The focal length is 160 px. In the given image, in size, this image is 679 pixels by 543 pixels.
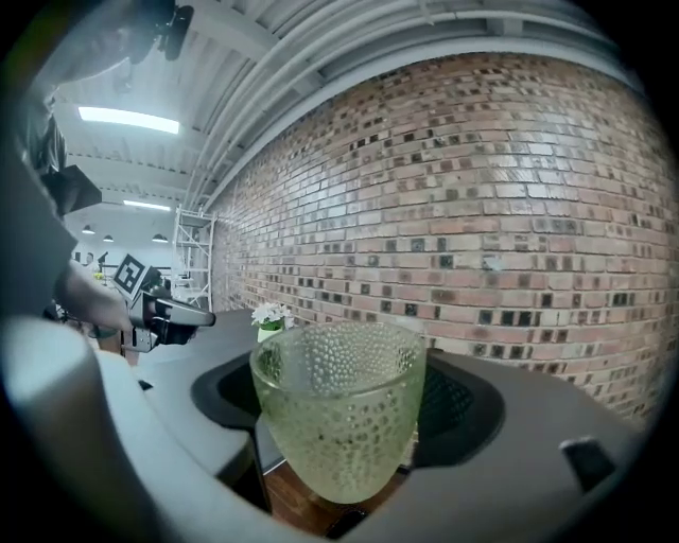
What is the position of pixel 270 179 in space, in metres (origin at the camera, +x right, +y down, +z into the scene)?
(-0.586, -0.745, 1.179)

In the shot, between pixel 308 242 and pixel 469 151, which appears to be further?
pixel 308 242

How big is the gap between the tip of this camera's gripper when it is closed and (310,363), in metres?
0.02

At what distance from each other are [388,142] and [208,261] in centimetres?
291.5

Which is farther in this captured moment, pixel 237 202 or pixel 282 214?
pixel 237 202

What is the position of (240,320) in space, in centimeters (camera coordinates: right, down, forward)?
(-67.7, 35.8, 95.6)

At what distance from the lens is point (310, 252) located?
0.86 m

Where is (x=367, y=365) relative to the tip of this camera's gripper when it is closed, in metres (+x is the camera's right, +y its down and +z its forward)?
(0.027, 0.016, -0.004)

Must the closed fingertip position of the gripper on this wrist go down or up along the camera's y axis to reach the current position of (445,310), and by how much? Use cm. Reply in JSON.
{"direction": "down", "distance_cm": 9.2}

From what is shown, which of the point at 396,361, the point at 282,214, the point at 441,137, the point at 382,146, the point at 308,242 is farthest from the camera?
the point at 282,214

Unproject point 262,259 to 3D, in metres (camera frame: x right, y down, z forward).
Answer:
(-0.602, -0.070, 1.174)

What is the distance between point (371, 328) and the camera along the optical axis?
0.341 ft

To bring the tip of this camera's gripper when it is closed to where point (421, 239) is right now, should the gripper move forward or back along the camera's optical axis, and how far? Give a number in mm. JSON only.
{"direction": "forward", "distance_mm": 433}

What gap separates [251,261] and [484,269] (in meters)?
1.51

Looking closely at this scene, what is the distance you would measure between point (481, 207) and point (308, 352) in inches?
25.45

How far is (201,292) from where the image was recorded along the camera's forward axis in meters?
2.16

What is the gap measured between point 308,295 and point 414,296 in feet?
1.81

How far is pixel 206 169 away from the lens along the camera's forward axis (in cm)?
176.6

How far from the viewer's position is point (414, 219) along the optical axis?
1.819 feet

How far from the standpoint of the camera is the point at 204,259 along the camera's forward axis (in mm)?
2508

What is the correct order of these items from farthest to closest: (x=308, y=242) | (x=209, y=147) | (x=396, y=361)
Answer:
(x=209, y=147)
(x=308, y=242)
(x=396, y=361)

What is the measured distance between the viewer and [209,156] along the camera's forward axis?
1.62 m

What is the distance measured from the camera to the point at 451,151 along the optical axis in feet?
1.50

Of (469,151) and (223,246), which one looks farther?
(223,246)

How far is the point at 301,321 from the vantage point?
0.90 metres

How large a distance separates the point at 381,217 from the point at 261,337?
77.0cm

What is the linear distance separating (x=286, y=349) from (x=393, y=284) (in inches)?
21.95
